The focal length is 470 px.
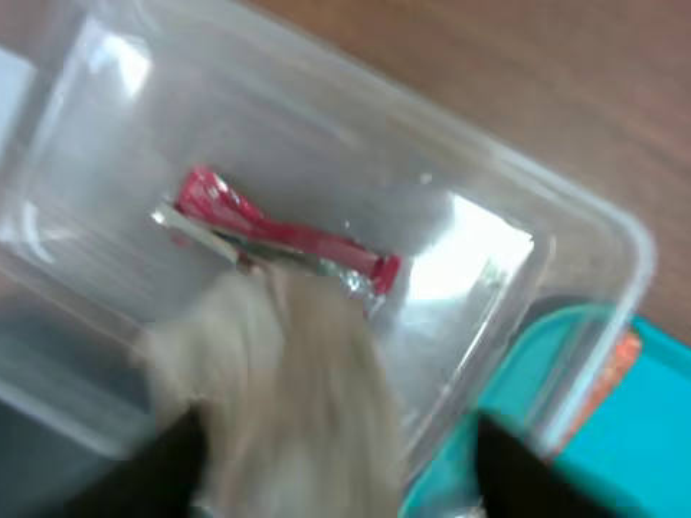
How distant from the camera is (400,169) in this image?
0.895ft

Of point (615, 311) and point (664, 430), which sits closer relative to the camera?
point (615, 311)

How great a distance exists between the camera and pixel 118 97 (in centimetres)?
28.2

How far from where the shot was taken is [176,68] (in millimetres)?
277

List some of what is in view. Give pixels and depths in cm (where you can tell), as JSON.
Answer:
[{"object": "napkin", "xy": [290, 382]}, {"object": "red wrapper", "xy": [282, 236], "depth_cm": 27.9}]

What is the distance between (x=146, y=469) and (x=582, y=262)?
0.888ft

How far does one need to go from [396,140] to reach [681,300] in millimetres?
193

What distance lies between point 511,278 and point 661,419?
126 mm

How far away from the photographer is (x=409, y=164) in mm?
272

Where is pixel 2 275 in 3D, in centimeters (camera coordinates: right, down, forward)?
(-22.1, 1.1, 29.6)

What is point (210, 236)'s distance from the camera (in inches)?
10.90

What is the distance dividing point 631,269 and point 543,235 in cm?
10.2

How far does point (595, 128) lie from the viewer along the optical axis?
270 mm

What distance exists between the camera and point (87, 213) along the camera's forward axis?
0.951 feet

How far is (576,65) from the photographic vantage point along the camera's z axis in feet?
0.879

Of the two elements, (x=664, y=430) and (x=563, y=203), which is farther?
(x=664, y=430)

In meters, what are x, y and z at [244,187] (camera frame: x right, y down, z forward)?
(-0.061, -0.043, 0.282)

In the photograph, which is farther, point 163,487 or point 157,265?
point 157,265
